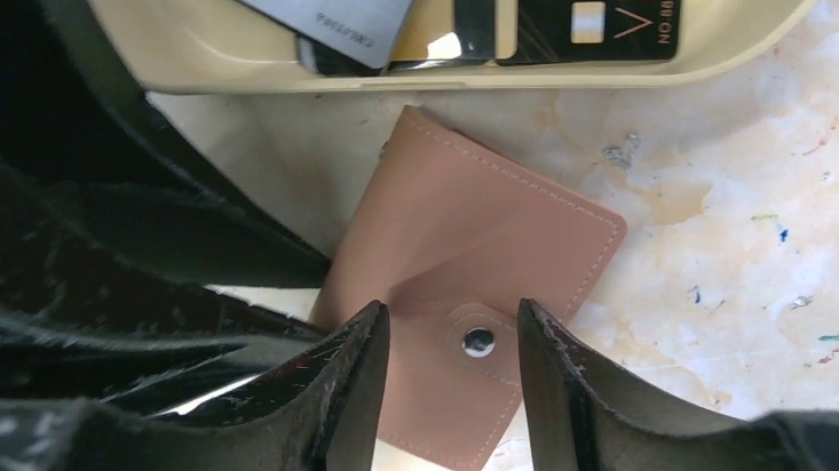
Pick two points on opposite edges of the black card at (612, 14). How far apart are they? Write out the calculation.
Real size ≈ 4.5 cm
Endpoints: (519, 14), (678, 14)
Size in pixels = 678 - 519 = 159 px
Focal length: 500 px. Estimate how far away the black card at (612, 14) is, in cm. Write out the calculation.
Depth = focal length × real size / size in pixels = 500 × 4.5 / 159 = 14.2 cm
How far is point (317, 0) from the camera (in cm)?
14.0
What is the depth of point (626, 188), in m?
0.163
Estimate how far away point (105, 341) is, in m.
0.083
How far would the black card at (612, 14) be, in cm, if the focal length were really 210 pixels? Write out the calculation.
Depth = focal length × real size / size in pixels = 210 × 4.5 / 159 = 5.9 cm
